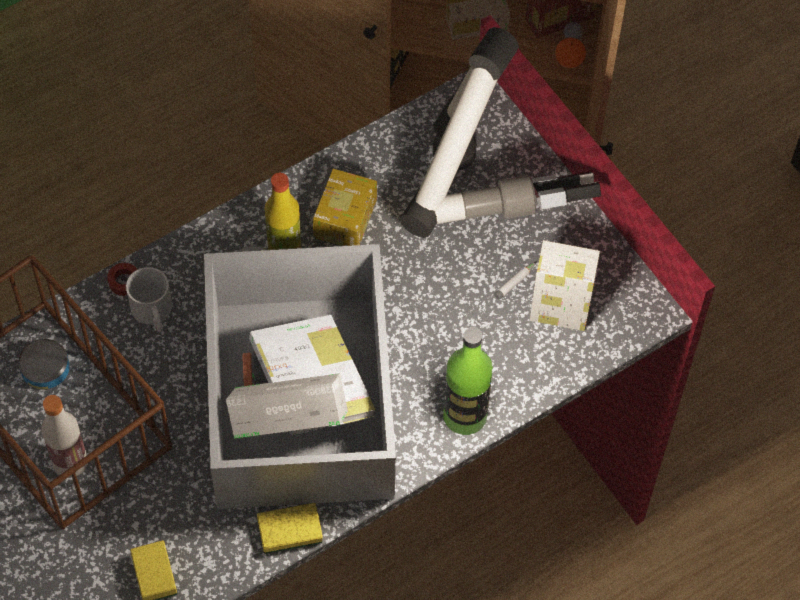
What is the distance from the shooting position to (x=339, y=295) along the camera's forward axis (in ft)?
12.15

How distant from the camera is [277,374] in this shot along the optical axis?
3512 mm

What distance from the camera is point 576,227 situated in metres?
3.80

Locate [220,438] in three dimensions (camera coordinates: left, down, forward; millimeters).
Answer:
(301, 232, 3506)

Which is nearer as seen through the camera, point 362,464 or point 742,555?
point 362,464

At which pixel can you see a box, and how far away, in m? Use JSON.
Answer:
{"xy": [287, 405], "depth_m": 3.418}

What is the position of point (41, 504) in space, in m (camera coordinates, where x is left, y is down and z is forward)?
(0.603, 0.344, 3.516)

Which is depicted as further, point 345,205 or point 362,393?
point 345,205

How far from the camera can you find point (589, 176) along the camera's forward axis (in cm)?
371.8

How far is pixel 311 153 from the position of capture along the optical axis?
4.97 meters

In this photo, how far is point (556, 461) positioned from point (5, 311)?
50.95 inches

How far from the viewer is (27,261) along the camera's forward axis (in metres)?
3.55

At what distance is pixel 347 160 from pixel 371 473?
2.258 ft

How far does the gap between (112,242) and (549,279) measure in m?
1.58

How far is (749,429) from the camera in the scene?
4638mm

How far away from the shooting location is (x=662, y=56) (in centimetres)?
511.3

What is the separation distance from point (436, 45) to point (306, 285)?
4.028ft

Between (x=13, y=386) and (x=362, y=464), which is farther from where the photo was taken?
(x=13, y=386)

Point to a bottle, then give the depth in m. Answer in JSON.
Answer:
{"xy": [468, 385], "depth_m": 3.432}
